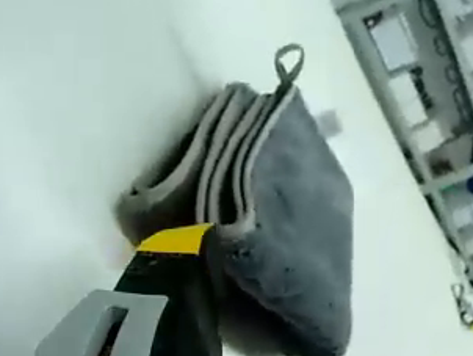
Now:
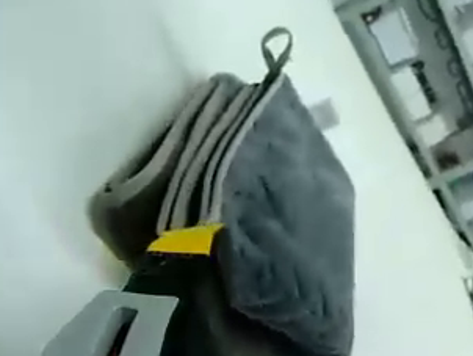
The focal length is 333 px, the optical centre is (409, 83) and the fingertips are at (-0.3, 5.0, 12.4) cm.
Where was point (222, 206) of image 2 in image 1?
[251, 210]
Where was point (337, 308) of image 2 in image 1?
[338, 305]
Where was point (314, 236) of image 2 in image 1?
[319, 238]
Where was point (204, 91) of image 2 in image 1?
[221, 100]
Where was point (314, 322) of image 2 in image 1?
[318, 316]
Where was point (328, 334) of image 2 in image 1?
[331, 328]
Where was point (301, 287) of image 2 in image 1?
[308, 285]
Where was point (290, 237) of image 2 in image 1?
[299, 239]
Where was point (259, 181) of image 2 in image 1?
[273, 187]
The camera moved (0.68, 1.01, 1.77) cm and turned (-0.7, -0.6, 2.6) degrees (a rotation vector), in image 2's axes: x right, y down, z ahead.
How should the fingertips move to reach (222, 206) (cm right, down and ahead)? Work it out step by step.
Match in image 1: (251, 210)
Lens distortion: too large to triangulate
Estimated depth ~ 12.5 cm
Right of the camera ~ -8.4 cm
Down from the camera ~ 5.5 cm
Offset = (right, down, depth) - fingertips = (-8.4, 5.5, 12.5) - (-0.3, 5.0, 12.4) = (-8.1, 0.5, 0.1) cm
Between the fingers? no
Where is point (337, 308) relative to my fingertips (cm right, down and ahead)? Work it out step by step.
Match in image 1: (338, 305)
Lens distortion: too large to triangulate
Estimated depth ~ 16.1 cm
Right of the camera ~ -4.3 cm
Down from the camera ~ 13.2 cm
Offset = (right, down, depth) - fingertips = (-4.3, 13.2, 16.1) - (-0.3, 5.0, 12.4) = (-4.0, 8.2, 3.7) cm
Between the fingers? no
